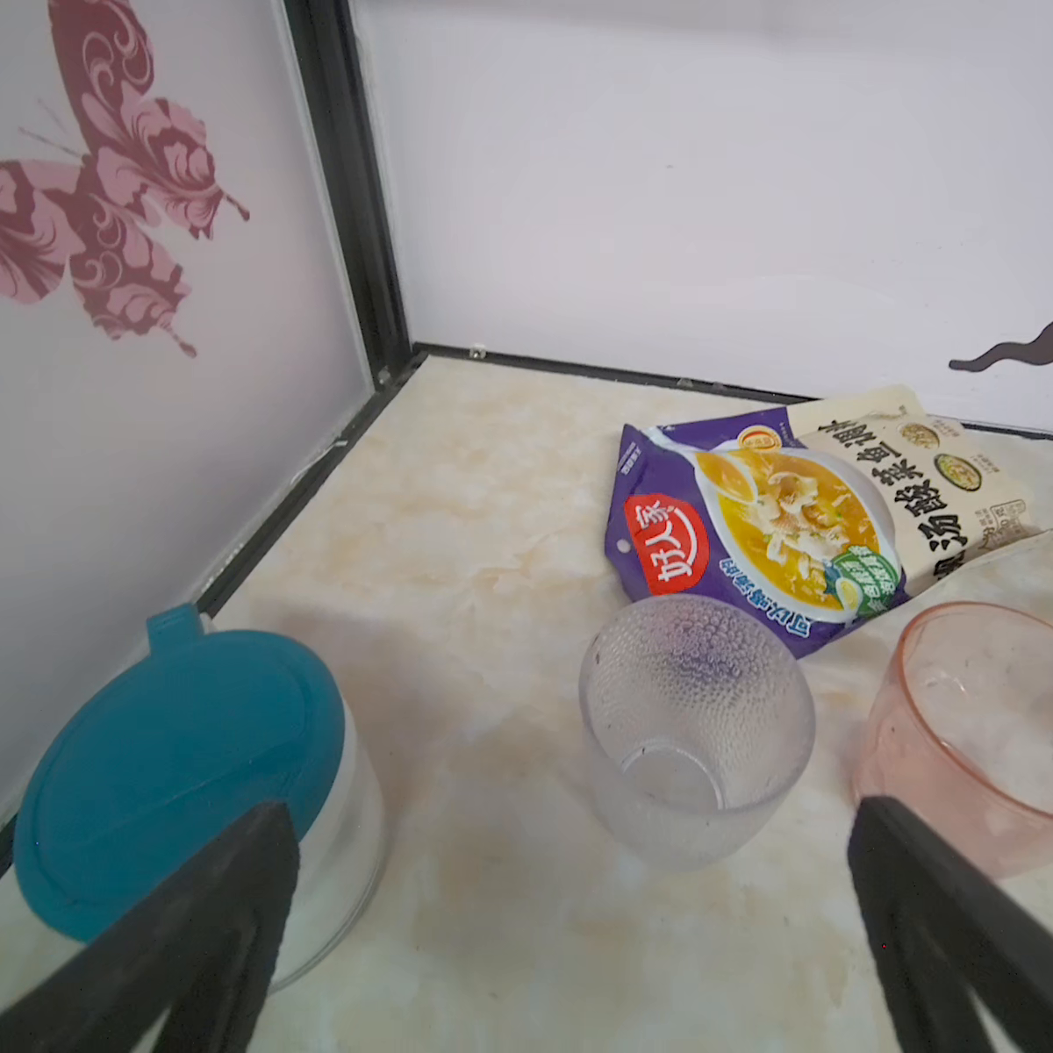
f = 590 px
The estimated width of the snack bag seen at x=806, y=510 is 23.2 centimetres.
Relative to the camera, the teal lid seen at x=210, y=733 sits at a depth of 17.3 centimetres.
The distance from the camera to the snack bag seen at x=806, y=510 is 33.9 centimetres.
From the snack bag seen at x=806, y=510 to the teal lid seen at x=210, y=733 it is 30.0 centimetres.
